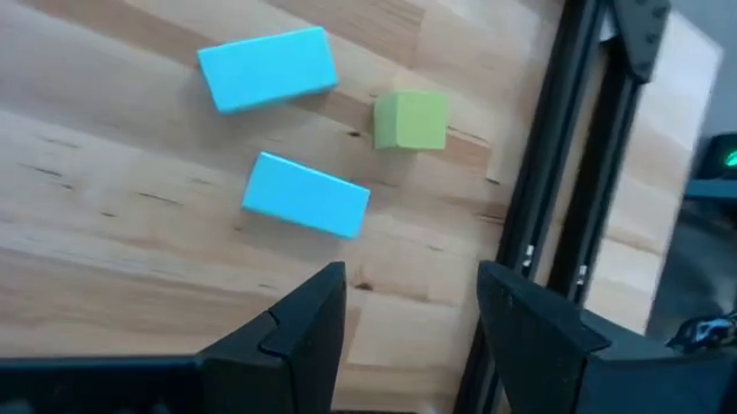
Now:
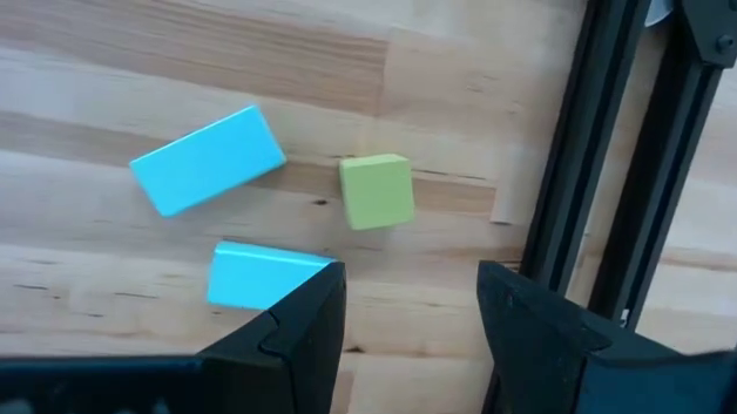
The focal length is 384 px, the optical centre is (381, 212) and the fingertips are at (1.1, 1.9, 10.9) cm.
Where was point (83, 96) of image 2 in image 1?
out of view
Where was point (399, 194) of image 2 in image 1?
[437, 123]
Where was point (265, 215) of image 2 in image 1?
[304, 136]
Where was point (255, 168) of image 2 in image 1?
[314, 81]
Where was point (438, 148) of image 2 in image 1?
[453, 106]
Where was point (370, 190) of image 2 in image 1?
[415, 116]
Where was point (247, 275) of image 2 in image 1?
[289, 184]
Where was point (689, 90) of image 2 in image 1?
[624, 97]
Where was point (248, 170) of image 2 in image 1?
[308, 81]
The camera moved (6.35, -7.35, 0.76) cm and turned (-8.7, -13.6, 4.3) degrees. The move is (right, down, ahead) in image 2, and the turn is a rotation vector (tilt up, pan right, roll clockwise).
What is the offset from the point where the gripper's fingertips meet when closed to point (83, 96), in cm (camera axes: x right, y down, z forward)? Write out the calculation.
Same point in image 1: out of view, so can't triangulate
Depth by eye ≈ 17.3 cm
Right of the camera ≈ -13.6 cm
Down from the camera ≈ -5.3 cm
Offset = (right, down, depth) - fingertips = (-13.6, -5.3, 17.3) - (1.1, 1.9, 10.9) = (-14.7, -7.2, 6.4) cm
If I closed now, would that point be between the fingertips? no
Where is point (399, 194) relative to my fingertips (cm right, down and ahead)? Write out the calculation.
Same point in image 1: (437, 123)
Lens distortion: small
With the camera's turn undone = (437, 123) rotated by (8.7, 13.6, -4.3) degrees = (531, 42)
Shift in y = 42 - 194 = -152 px
Pixels from centre = 42 - 212 = -170 px
Depth = (focal length * move down - pixels from centre * move ahead) / shift = (384 * (-7.35) - (-170) * 0.76) / (-152) = (-2822.4 - (-129.2)) / (-152) = -2693.2 / (-152) = 17.7 cm
Right of the camera = (x - centre x) * depth / focal length = (399 - 381) * 17.7 / 384 = 0.8 cm
Down from the camera = (y - centre y) * depth / focal length = (194 - 212) * 17.7 / 384 = -0.8 cm
Offset = (right, down, depth) - fingertips = (0.8, -0.8, 17.7) - (1.1, 1.9, 10.9) = (-0.3, -2.7, 6.8) cm
If I closed now, would that point be between the fingertips? no
